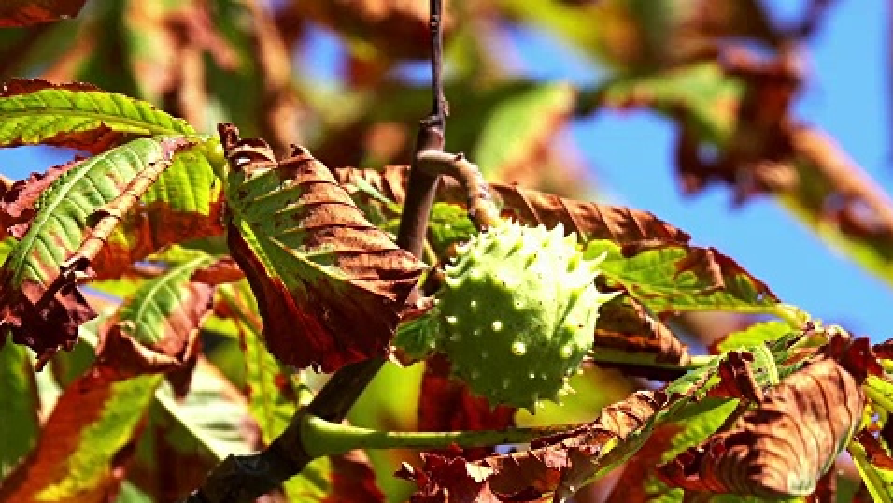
(1) What's the range from the camera to the reddish-brown leaf @ column 535, row 208, in m? Answer in JSON.
Solution: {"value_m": 0.788}
(2) Check whether the distance from the camera to the spiky green chestnut husk @ column 518, row 313 exceeds 1 meter. Answer in JSON.
Solution: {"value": false}
(3) Find the distance between the green leaf @ column 312, row 258 and the camera. Answer in m. Answer in JSON.
Solution: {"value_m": 0.689}
(4) The leaf stem @ column 368, row 438 is how far from the camera, in m? Answer in JSON.
Solution: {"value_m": 0.750}
(5) Can you estimate how far the green leaf @ column 312, row 258 is from the reddish-brown leaf @ column 535, row 208, in m? Answer in JSON.
Solution: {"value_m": 0.115}
(6) dist the spiky green chestnut husk @ column 518, row 313 to the leaf stem @ column 368, row 438, in m? Answer in JSON.
Solution: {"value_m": 0.057}
